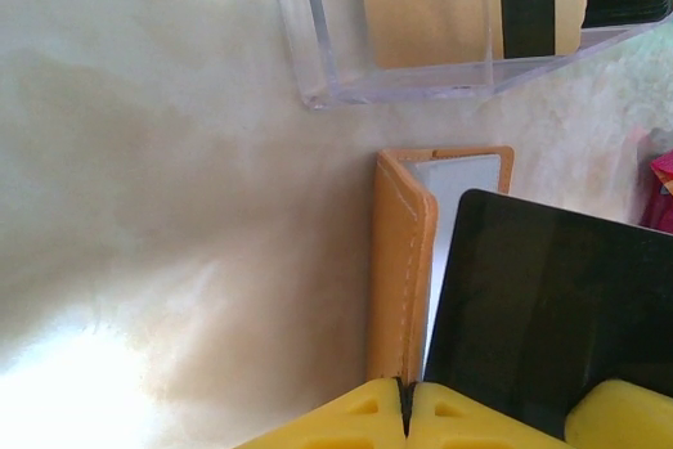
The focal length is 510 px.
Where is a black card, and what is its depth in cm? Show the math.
Pixel: (561, 301)
Edge pixels: (582, 398), (623, 223)
Size in pixels = √((623 - 582)² + (398 - 223)²) = 180 px
True size ≈ 3.4 cm
Distance = focal length · true size / size in pixels = 510 · 3.4 / 180 = 9.6 cm
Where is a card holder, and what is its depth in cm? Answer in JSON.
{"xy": [409, 304], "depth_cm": 8.9}
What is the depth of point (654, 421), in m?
0.08
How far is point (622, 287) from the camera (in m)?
0.09
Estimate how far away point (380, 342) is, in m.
0.14
